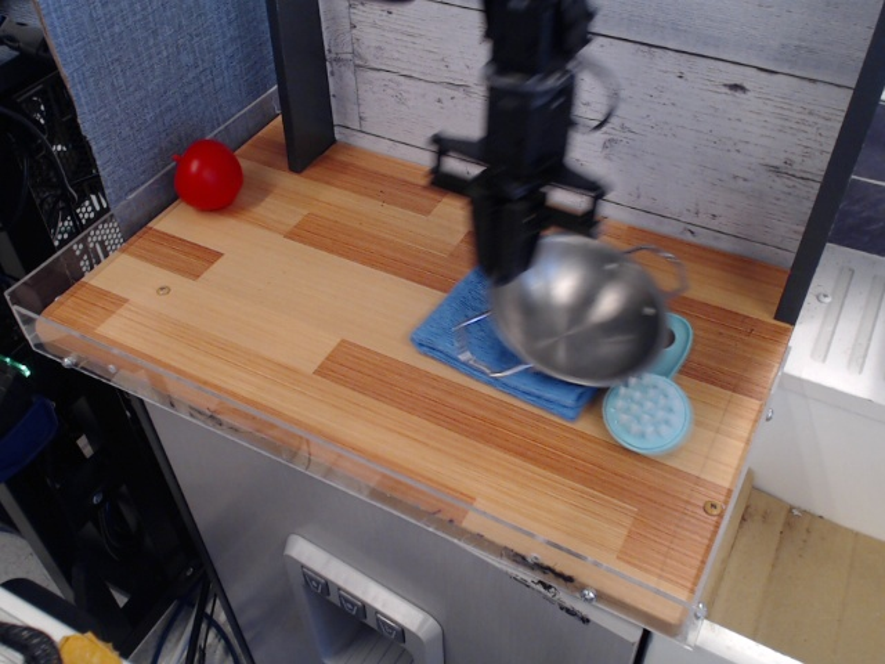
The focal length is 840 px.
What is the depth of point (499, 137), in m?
0.417
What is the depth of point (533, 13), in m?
0.379
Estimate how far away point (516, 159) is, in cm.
41.7
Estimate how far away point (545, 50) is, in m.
0.386
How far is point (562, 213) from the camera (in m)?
0.422
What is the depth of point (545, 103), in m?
0.405
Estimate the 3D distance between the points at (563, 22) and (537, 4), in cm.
1.4
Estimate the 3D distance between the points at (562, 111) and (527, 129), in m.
0.029
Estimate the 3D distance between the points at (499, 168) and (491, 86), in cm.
4.2
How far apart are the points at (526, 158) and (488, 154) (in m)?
0.022
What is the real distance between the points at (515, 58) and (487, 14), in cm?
2.5
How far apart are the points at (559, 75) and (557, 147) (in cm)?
4.1
